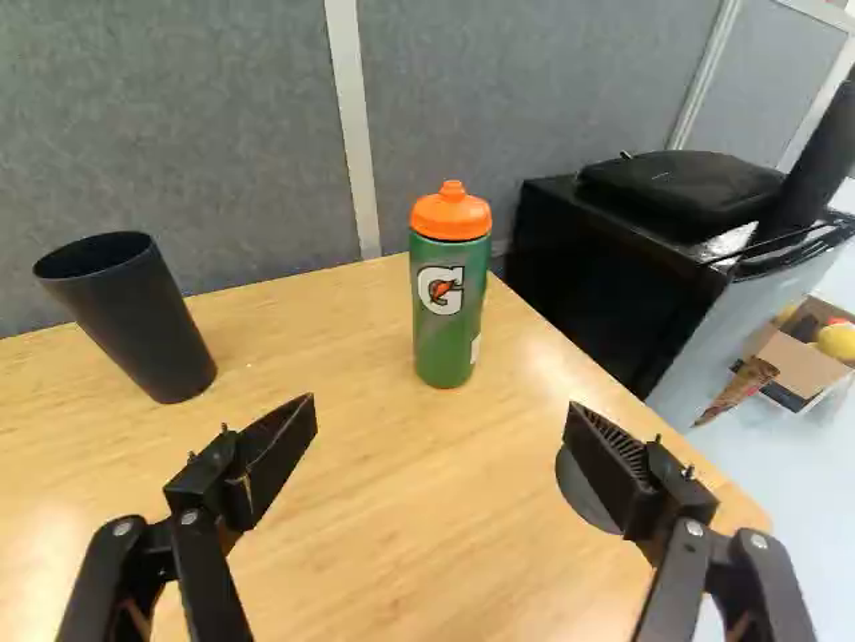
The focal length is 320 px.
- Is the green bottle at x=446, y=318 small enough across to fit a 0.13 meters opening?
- yes
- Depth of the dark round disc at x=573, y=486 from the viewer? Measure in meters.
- Its depth is about 0.291 meters.
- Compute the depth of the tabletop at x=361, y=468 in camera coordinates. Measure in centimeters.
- About 30.0 centimeters.
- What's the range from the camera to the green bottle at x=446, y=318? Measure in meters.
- Looks like 0.307 meters.
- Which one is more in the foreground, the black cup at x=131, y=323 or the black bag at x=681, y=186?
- Should be the black cup.
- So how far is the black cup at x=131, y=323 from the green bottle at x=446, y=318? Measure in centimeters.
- Around 28.0 centimeters, point to point.
